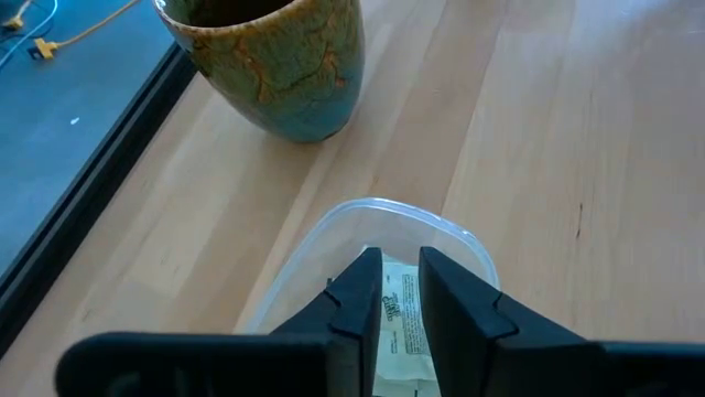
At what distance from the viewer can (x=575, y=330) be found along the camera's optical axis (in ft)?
0.579

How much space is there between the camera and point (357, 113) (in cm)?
26.2

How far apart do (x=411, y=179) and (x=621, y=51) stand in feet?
0.565

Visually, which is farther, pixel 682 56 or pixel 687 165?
pixel 682 56

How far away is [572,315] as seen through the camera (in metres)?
0.179

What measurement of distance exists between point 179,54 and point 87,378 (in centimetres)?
33.4

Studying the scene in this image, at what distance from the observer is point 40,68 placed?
4.475 feet

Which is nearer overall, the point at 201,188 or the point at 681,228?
the point at 681,228

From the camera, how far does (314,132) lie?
0.240 m

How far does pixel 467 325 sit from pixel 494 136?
0.193 m

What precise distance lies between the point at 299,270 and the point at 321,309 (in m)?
0.148

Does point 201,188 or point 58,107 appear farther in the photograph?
point 58,107

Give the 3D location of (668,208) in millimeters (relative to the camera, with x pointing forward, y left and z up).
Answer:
(193, -171, -4)

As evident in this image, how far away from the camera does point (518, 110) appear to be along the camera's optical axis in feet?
0.779

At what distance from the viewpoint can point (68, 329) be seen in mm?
229

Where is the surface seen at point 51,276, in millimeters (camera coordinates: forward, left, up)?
(245, 212, -52)

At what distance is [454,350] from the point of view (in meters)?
0.072
